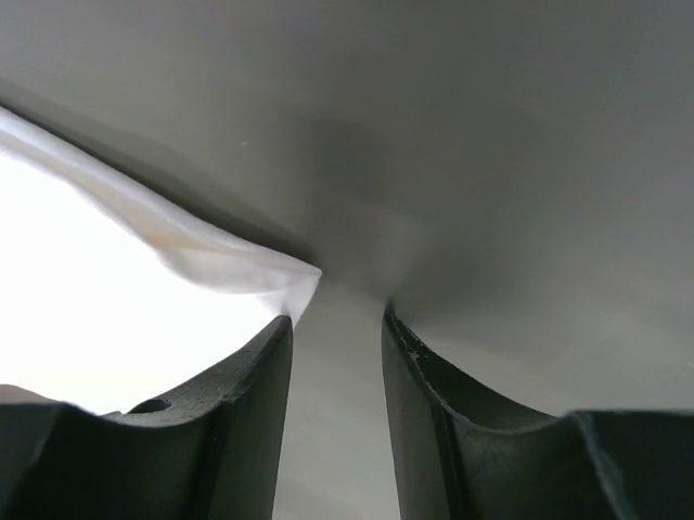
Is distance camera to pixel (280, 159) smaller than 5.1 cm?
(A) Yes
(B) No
B
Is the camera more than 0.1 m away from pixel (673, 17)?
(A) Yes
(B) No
B
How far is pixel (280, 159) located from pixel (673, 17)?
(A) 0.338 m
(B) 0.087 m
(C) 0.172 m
B
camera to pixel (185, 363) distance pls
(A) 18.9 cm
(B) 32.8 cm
A
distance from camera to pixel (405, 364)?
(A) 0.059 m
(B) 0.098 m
B
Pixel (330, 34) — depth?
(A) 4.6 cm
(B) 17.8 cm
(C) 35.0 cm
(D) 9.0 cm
D
